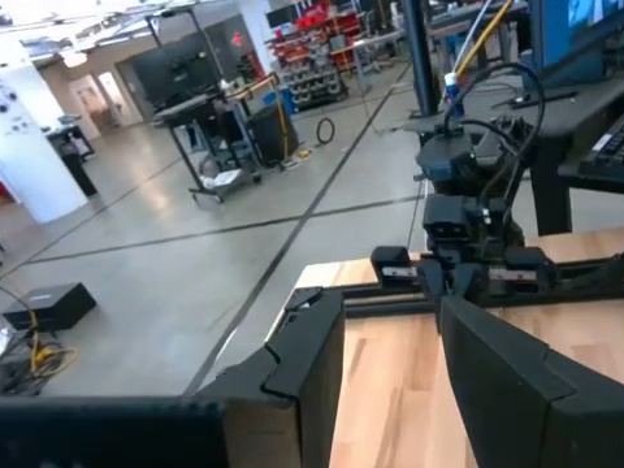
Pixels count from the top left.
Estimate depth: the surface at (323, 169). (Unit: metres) 4.070 metres
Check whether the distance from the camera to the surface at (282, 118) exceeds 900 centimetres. nope
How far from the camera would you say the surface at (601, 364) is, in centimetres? 47.7 centimetres
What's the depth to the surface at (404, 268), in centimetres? 48.5 centimetres
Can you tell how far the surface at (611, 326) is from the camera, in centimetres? 51.4 centimetres
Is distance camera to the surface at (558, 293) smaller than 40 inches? yep
